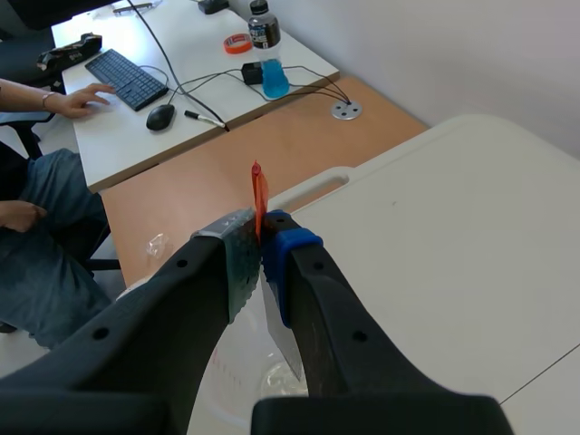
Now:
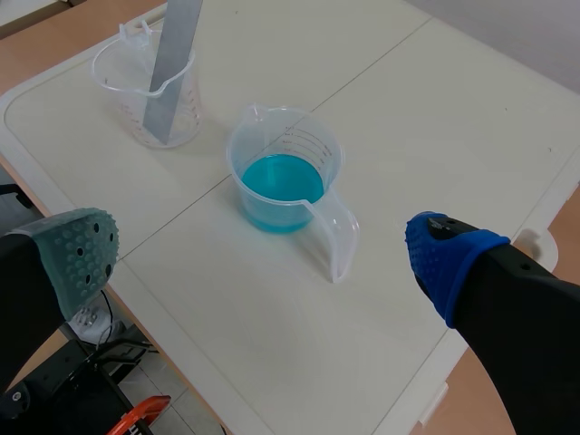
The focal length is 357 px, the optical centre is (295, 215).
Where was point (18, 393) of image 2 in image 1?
out of view
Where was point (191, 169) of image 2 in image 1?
out of view
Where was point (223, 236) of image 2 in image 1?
out of view
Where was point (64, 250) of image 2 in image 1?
on the gripper
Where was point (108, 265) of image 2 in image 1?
on the gripper
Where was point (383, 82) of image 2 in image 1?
out of view
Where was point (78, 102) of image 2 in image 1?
hidden
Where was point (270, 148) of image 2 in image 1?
out of view
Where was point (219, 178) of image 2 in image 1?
out of view
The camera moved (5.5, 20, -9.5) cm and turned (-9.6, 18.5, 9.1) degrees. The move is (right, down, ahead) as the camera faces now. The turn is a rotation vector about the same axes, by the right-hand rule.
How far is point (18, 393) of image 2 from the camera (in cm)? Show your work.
In image 1: out of view, so can't triangulate
Estimated depth ≈ 44.0 cm
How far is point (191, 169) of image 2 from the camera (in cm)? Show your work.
In image 1: out of view, so can't triangulate
Estimated depth ≈ 37.7 cm
